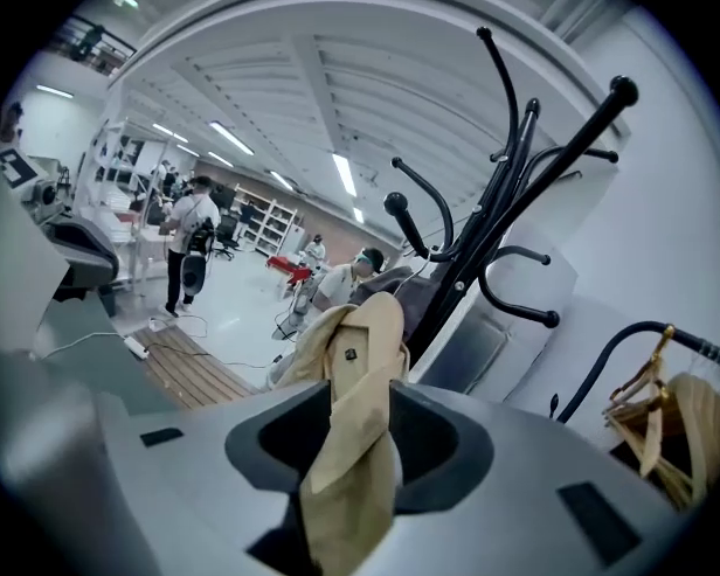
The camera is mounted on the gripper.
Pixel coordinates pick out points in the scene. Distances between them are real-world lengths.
The spot at x=496, y=370 and the spot at x=454, y=199 sit about 2.33 m from each other.
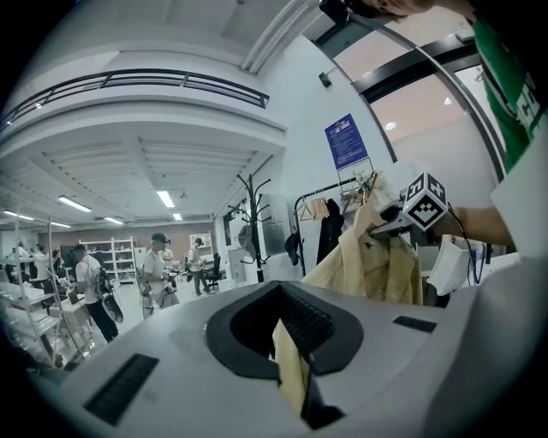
The coat rack at x=254, y=224 and the spot at x=252, y=105 sit about 1.46 m from each other.
